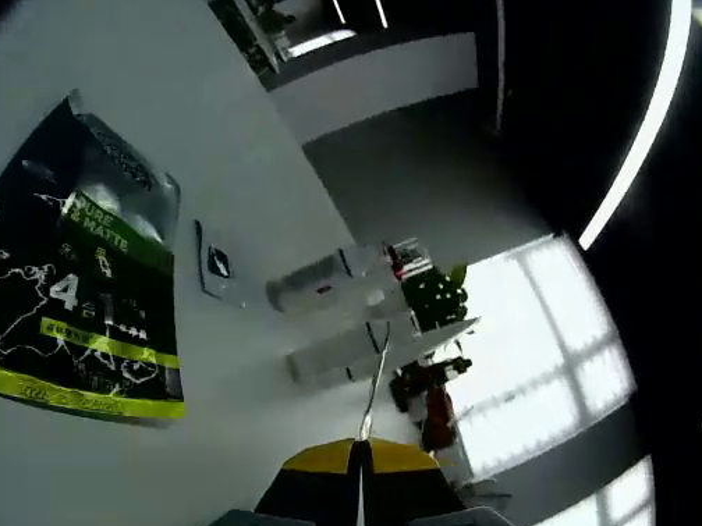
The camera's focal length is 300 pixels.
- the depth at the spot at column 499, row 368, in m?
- 2.02m
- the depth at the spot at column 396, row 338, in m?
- 0.25m
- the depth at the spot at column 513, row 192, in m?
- 2.61m
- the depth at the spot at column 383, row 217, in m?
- 2.86m
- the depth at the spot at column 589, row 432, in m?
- 1.51m
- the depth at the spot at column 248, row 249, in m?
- 0.28m
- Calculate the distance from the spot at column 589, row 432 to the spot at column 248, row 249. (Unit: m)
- 2.74m
